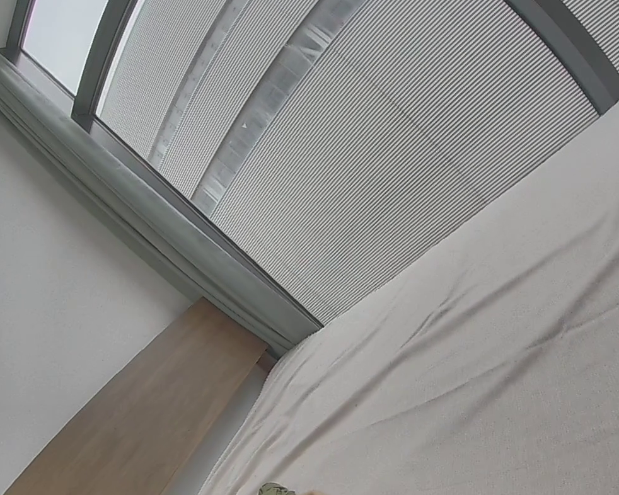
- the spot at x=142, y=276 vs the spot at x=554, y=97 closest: spot at x=554, y=97
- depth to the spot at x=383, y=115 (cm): 107
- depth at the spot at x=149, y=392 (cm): 102
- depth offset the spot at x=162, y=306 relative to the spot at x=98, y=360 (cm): 35
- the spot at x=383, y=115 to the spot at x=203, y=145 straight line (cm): 73
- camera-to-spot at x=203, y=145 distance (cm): 135
